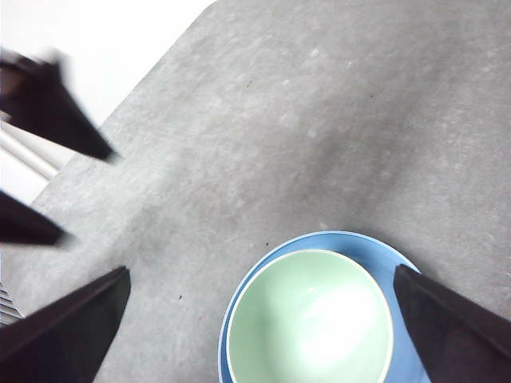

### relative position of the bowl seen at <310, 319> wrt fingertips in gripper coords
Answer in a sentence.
In gripper coordinates, the offset from the fingertips to the bowl seen at <310, 319> is 4.5 cm right, 16.5 cm down and 16.9 cm forward.

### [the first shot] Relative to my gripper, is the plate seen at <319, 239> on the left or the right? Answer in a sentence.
The lateral correction needed for the plate seen at <319, 239> is to the right.

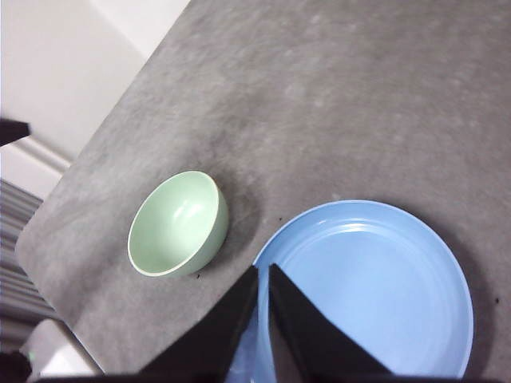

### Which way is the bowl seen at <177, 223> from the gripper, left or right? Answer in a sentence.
Horizontally, the bowl seen at <177, 223> is offset from the gripper to the left.

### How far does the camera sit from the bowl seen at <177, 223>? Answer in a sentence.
From the lens, the bowl seen at <177, 223> is about 48.7 cm away.

